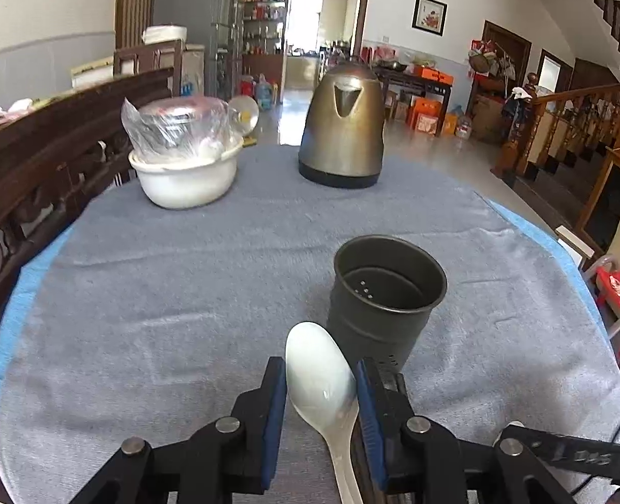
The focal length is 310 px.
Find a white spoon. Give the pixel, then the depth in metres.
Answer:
(324, 384), 0.112 metres

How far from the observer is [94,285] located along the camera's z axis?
0.303 m

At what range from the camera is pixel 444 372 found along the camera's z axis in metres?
0.258

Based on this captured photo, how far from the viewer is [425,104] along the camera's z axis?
11.420ft

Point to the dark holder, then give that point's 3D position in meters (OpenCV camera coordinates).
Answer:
[387,294], at (0.065, 0.034, 0.252)

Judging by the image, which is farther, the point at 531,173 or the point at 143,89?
the point at 531,173

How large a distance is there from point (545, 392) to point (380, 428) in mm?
298

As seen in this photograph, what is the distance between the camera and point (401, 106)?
12.247 feet

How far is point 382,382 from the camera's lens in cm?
9.7

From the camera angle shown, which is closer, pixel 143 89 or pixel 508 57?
pixel 143 89

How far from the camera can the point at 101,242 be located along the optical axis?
366 millimetres

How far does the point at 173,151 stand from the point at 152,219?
0.344ft

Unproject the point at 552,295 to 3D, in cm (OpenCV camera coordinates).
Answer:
(35.9, 5.3, 35.8)

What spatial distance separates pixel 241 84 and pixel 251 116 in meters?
1.499

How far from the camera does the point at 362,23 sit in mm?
3332

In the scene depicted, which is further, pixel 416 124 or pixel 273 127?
pixel 416 124

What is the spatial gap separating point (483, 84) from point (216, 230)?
484.9 centimetres

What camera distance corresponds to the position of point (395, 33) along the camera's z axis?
3.398 metres

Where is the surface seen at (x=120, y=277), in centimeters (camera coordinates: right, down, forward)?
(-22.3, 2.4, 31.9)
